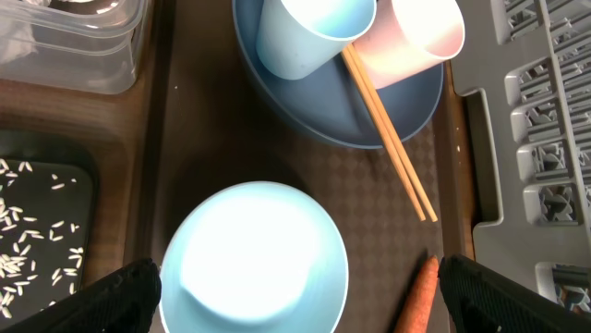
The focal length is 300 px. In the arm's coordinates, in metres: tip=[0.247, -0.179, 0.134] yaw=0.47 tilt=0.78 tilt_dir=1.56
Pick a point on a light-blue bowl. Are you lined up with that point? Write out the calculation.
Light-blue bowl: pixel (255, 271)
Where the gripper would land if it went straight down: (217, 250)
Gap right in the image ≈ 0.028 m
Gap up in the image ≈ -0.015 m
Image right, in the arm's axes = (cos(yaw), sin(yaw)) = (cos(0.47), sin(0.47)) = (0.892, 0.453)
Image up, in the arm's axes = (-sin(yaw), cos(yaw)) = (-0.453, 0.892)
Move = gap right × image right + gap up × image up = 0.028 × (0.892, 0.453) + (-0.015) × (-0.453, 0.892) = (0.032, -0.001) m
Goal = tip + move = (0.247, -0.179) + (0.032, -0.001) = (0.279, -0.180) m
Distance to move = √(0.032² + (-0.001)²) = 0.032 m
Lined up (within 0.02 m)? 0.032 ≥ 0.02, so no
